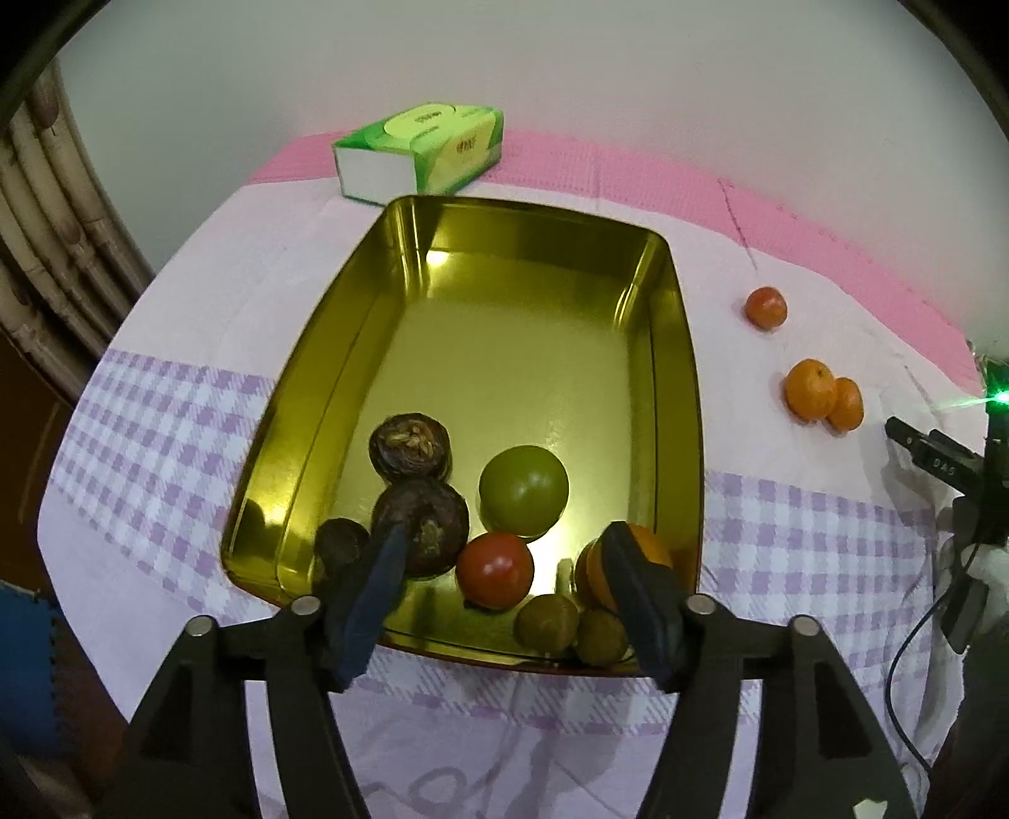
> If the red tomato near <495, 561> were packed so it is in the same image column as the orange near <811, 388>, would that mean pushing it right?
Yes
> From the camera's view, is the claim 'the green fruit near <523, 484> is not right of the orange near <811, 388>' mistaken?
No
